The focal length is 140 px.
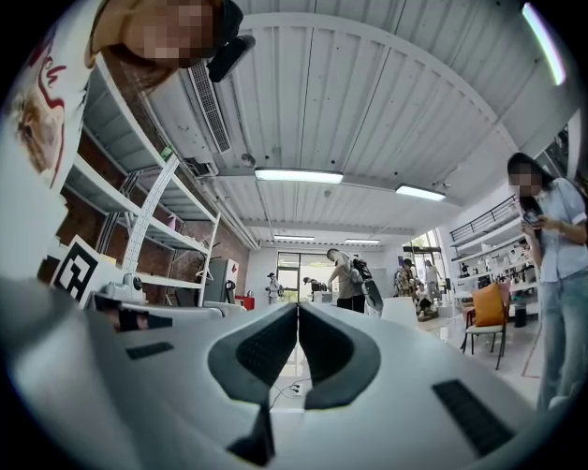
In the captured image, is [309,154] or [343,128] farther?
[309,154]

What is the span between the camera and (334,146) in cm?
177.5

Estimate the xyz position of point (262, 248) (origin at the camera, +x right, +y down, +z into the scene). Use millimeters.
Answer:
(-1286, 559, 5712)

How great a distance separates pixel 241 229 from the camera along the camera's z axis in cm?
382.1

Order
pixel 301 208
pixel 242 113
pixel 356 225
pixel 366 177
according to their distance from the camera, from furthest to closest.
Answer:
pixel 356 225 → pixel 301 208 → pixel 366 177 → pixel 242 113

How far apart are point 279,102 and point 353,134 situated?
1.024 meters

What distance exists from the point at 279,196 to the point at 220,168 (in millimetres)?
1298

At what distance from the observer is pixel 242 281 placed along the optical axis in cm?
488.3

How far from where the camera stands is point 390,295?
15.694ft

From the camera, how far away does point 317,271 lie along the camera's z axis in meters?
5.485

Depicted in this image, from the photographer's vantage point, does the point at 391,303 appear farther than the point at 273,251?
No

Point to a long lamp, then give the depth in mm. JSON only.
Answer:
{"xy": [306, 175], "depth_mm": 1854}

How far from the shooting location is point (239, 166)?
2.205 m

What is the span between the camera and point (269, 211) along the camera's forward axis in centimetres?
355.8

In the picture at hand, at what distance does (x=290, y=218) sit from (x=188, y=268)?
269.9cm

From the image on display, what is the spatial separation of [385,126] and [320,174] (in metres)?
1.100

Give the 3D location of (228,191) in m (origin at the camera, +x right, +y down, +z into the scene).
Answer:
(-1.427, -0.951, 2.868)

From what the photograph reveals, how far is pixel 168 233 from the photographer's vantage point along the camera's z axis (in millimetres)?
1021
